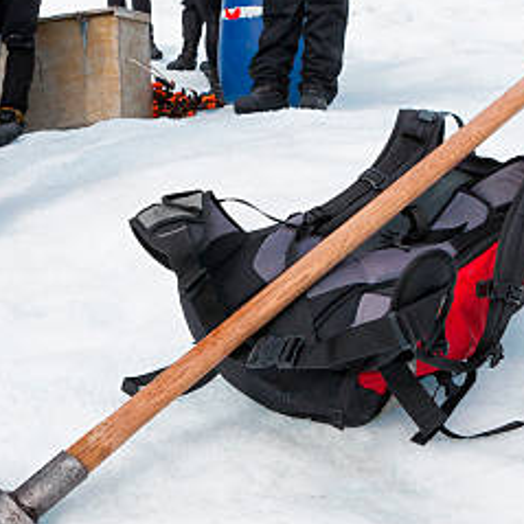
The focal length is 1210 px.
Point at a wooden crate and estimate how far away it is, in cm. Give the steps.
Location: (88, 69)
Endpoints: (25, 117), (150, 36)
Apparent size = √((150 − 25)² + (117 − 36)²) = 149 px
Physical size ≈ 46.5 cm
Distance from the camera = focal length × physical size ÷ apparent size = 1210 × 46.5 ÷ 149 = 377.6 cm
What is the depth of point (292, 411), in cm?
160.6
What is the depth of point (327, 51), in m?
3.500
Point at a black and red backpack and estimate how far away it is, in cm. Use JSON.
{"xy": [378, 290], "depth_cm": 152.4}
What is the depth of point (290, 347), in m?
1.518
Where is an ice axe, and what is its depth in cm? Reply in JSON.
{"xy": [231, 336], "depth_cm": 149.1}
